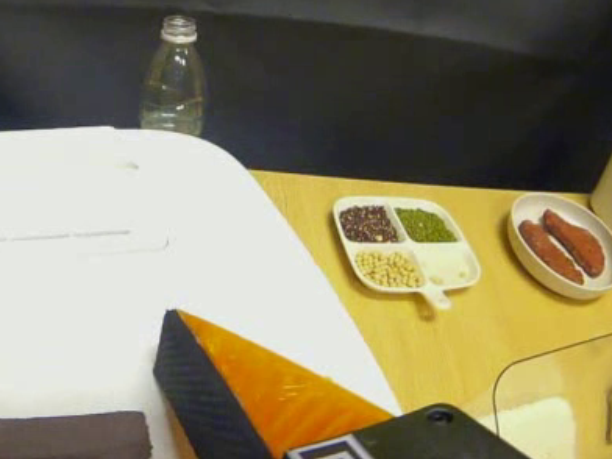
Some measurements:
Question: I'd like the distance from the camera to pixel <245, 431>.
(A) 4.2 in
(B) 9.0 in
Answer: A

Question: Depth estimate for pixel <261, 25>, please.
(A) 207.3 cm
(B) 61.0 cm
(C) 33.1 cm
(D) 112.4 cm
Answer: B

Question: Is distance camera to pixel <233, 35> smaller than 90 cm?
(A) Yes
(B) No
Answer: A

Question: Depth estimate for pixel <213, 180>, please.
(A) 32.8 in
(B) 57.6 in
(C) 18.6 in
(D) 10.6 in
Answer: D

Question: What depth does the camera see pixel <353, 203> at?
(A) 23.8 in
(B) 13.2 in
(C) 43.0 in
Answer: A

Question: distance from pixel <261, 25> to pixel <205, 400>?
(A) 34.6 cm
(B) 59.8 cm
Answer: B

